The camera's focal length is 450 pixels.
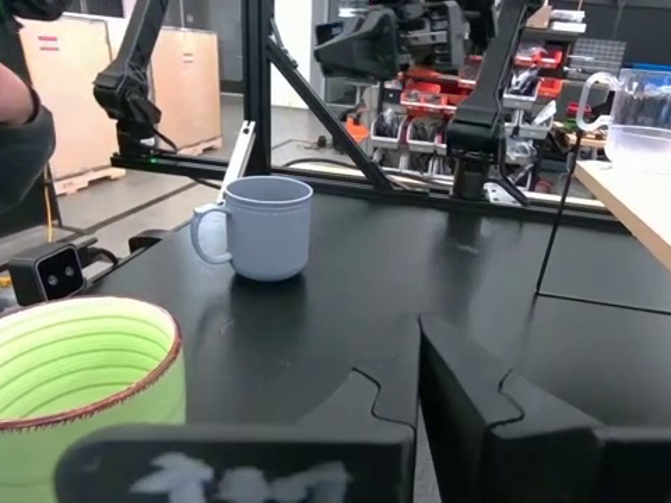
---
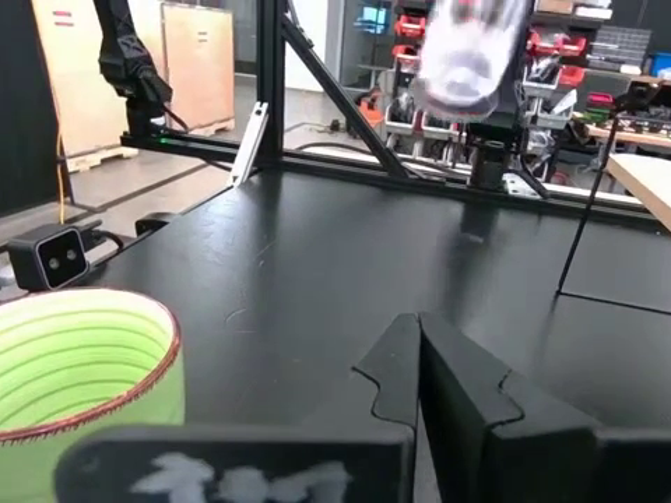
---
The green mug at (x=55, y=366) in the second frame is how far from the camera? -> Roughly 21.0 centimetres from the viewpoint.
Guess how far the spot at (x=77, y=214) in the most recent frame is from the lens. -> I'd say 282.0 centimetres.
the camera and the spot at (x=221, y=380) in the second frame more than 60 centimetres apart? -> No
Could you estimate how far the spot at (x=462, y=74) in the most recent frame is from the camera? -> Its depth is about 35.2 centimetres.
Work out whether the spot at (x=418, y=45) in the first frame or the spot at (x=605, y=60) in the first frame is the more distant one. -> The spot at (x=605, y=60) in the first frame is more distant.
